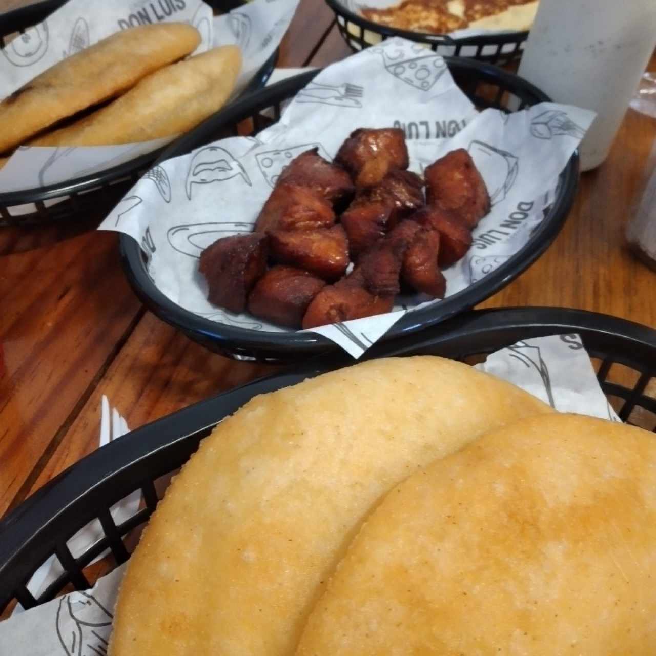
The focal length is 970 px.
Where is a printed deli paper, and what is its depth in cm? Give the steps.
Position in the image: (325, 125)
Edge pixels: (104, 227), (588, 121)
Size in the image = √((588 - 104)² + (227 - 121)²) = 495 px
True size ≈ 27.7 cm
Depth = focal length × true size / size in the image = 970 × 27.7 / 495 = 54.3 cm
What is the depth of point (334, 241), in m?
0.50
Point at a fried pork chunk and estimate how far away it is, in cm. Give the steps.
Position in the image: (345, 303)
Edge pixels: (306, 311), (393, 295)
Size in the image = √((393 - 306)² + (311 - 295)²) = 88 px
True size ≈ 4.2 cm
Depth = focal length × true size / size in the image = 970 × 4.2 / 88 = 46.3 cm
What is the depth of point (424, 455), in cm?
36.7
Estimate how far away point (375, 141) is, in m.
0.54
